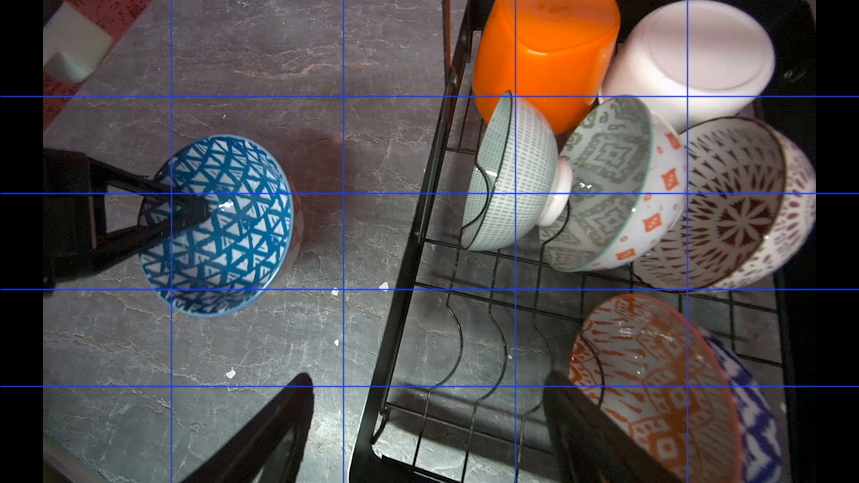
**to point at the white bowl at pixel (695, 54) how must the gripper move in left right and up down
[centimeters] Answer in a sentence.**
It needs 21.1 cm to the right and 10.9 cm up.

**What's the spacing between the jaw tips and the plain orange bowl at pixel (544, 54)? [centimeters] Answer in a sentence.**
I'd put it at 21.6 cm.

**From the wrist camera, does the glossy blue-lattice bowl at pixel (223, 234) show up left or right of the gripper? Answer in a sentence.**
The answer is left.

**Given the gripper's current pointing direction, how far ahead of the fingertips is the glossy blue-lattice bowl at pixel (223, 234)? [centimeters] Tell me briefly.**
14.2 cm in the pointing direction.

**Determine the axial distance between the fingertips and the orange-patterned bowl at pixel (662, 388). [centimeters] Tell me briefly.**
5.7 cm along the approach axis.

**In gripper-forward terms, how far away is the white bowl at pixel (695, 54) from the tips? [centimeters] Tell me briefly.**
18.0 cm in the pointing direction.

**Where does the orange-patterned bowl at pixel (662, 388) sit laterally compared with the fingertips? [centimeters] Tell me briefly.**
16.3 cm to the right, approximately.

